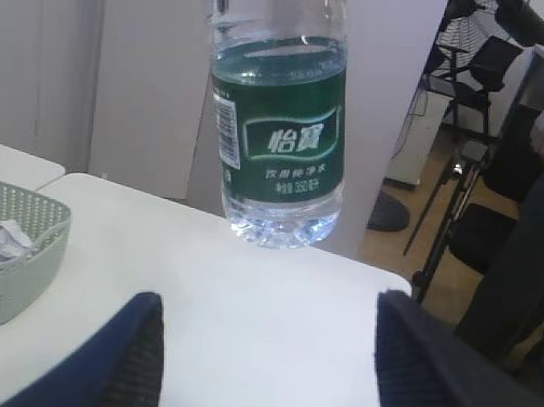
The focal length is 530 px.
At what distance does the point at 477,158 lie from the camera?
1647 millimetres

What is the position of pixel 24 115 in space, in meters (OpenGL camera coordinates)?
(-0.698, 0.248, -1.483)

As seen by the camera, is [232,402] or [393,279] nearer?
[232,402]

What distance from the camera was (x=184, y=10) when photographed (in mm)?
1726

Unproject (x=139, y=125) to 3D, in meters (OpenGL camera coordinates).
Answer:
(-0.485, 0.286, -1.923)

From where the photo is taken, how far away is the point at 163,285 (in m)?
0.682

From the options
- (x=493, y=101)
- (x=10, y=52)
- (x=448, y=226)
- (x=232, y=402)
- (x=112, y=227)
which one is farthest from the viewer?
(x=493, y=101)

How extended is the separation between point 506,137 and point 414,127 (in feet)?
3.495

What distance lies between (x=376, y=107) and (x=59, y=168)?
107.0cm

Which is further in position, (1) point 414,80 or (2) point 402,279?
(1) point 414,80

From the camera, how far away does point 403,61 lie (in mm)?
1602

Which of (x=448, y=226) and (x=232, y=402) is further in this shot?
(x=448, y=226)

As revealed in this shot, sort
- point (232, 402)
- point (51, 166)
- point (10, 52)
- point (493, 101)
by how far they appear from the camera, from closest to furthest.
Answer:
point (232, 402), point (51, 166), point (10, 52), point (493, 101)

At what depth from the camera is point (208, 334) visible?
62.3cm

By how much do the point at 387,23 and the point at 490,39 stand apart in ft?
7.468

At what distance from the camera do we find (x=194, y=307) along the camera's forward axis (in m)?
0.659

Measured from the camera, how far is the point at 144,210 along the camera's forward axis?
2.738ft

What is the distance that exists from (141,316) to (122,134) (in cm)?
191.9

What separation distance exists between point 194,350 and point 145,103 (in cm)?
143.5

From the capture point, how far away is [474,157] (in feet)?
5.409

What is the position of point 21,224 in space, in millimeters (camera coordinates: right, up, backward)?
(-305, -25, -643)

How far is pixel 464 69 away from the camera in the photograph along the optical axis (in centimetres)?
358.0

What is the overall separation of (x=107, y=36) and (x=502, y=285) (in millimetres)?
1394
